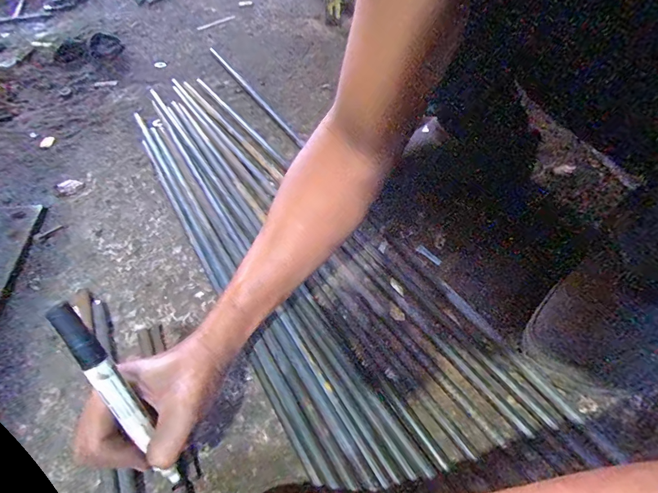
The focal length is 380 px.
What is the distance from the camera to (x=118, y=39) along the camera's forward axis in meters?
0.809

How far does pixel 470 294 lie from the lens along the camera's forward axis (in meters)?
0.434

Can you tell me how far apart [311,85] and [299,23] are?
0.294 meters

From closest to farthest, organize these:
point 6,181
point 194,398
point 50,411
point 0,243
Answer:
point 194,398
point 50,411
point 0,243
point 6,181

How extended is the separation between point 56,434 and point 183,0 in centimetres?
103.5

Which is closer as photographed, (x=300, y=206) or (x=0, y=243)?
(x=300, y=206)

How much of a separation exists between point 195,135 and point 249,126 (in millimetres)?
86

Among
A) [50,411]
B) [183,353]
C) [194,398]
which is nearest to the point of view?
[194,398]

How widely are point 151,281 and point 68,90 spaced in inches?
21.26

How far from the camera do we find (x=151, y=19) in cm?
90.6

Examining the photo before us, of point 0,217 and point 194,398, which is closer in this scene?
point 194,398

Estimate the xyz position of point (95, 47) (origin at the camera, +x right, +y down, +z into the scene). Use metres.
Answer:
(-0.497, -0.423, 0.774)

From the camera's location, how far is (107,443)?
0.241 meters

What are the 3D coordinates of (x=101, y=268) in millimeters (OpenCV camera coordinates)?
(-265, 25, 424)

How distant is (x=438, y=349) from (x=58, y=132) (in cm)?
66.3

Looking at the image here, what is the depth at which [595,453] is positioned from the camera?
33.0 cm

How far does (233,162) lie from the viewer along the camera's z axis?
529 mm

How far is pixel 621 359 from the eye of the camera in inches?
13.89

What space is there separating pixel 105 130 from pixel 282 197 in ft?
1.489

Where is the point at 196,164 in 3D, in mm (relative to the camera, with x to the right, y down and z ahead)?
(-184, -115, 514)

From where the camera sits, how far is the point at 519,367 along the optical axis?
0.367m

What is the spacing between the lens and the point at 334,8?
0.835m

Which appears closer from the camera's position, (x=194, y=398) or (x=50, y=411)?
(x=194, y=398)
